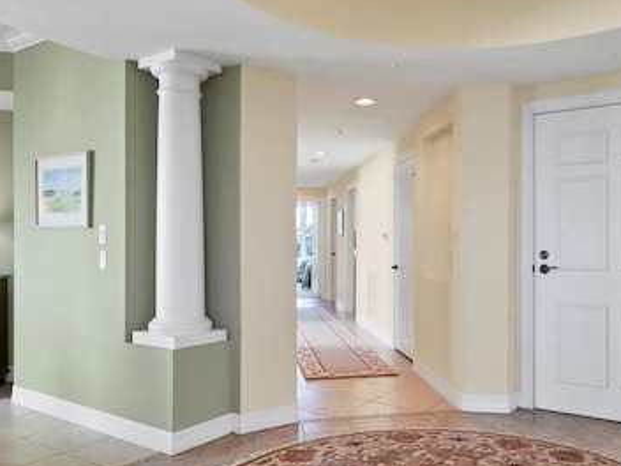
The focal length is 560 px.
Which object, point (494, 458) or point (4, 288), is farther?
point (4, 288)

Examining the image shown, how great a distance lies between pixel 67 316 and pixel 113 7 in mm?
2083

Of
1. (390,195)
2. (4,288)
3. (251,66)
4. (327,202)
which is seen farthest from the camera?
(327,202)

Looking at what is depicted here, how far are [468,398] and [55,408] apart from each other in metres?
2.82

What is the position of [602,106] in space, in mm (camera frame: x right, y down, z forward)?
(1952, -842, 3600)

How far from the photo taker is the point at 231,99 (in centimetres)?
361

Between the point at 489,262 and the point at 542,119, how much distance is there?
1.07 m

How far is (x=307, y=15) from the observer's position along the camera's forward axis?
9.56 feet

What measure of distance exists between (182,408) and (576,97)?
10.6ft

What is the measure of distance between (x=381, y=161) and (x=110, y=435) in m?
4.44

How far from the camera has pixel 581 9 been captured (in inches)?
113

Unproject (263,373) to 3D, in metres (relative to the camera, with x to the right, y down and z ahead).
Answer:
(-0.29, 0.90, 3.64)

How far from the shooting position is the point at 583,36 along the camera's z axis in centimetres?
290

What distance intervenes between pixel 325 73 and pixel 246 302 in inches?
61.7

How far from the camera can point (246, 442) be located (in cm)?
339

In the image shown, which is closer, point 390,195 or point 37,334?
point 37,334

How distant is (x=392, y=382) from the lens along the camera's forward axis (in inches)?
188

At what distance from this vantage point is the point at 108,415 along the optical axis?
361 centimetres

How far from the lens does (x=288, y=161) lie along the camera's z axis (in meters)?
3.74

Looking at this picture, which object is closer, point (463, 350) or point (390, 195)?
point (463, 350)

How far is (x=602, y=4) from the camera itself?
110 inches

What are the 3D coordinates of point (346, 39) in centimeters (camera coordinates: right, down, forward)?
(21, -105, 307)

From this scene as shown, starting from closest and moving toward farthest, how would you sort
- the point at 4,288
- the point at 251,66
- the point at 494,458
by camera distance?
the point at 494,458, the point at 251,66, the point at 4,288
